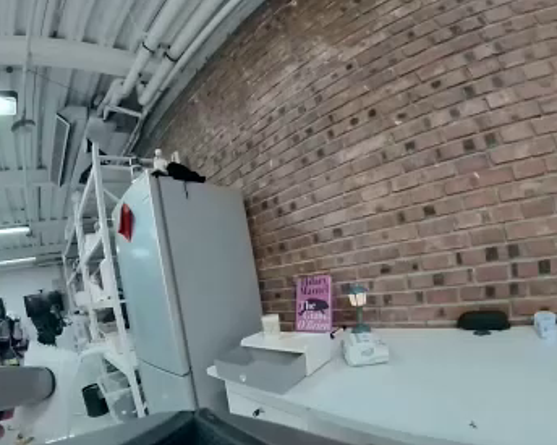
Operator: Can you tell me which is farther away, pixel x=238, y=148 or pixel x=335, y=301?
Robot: Farther: pixel x=238, y=148
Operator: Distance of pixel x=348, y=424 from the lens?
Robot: Pixel x=348, y=424 sits about 0.386 m away.
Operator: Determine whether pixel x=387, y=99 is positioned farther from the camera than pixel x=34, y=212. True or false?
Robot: false
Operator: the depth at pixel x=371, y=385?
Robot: About 0.494 m from the camera.
